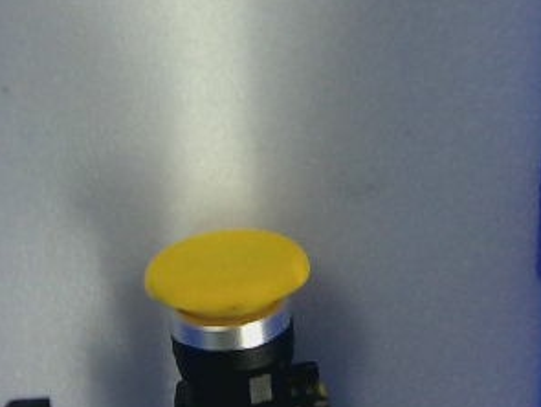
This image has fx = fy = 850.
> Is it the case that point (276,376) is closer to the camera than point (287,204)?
yes
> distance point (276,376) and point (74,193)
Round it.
0.08 meters
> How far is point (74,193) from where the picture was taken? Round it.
0.24 meters
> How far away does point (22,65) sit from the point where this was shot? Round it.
0.24 meters
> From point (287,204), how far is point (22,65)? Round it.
0.09 meters
